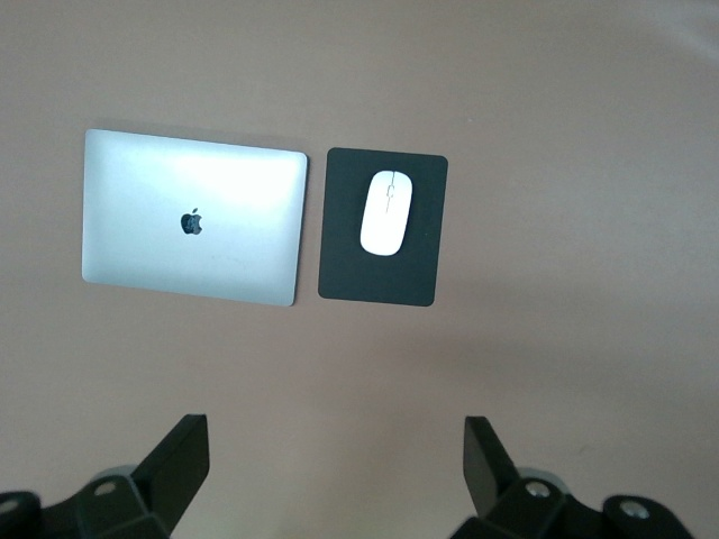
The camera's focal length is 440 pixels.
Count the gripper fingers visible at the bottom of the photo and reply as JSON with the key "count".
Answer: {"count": 2}
What's the camera's distance to the mouse seen at (x=385, y=212)? Round it.
Answer: 58 cm
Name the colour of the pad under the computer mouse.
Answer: Black
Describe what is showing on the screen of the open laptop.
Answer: The laptop is closed, so no screen shows.
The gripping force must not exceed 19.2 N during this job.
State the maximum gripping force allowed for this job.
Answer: The maximum gripping force allowed is 19.2 N.
